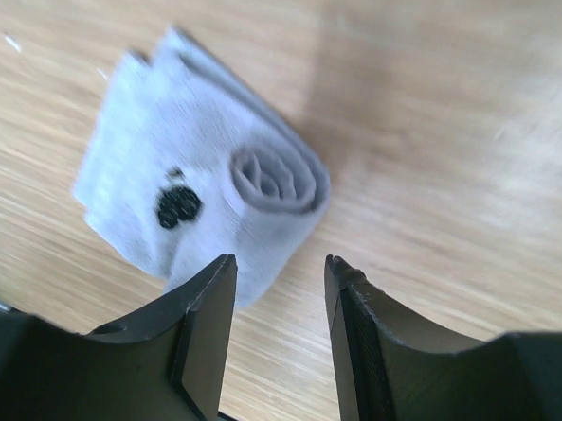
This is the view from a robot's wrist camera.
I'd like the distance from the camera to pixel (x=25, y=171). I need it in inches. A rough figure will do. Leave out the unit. 11
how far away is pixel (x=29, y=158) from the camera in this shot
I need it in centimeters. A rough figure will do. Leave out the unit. 27
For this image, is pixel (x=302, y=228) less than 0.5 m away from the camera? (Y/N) Y
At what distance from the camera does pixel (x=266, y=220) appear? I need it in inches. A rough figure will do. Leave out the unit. 7
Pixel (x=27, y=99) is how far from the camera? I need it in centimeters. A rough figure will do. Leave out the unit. 25
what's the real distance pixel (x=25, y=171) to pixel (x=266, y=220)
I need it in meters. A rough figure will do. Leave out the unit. 0.21
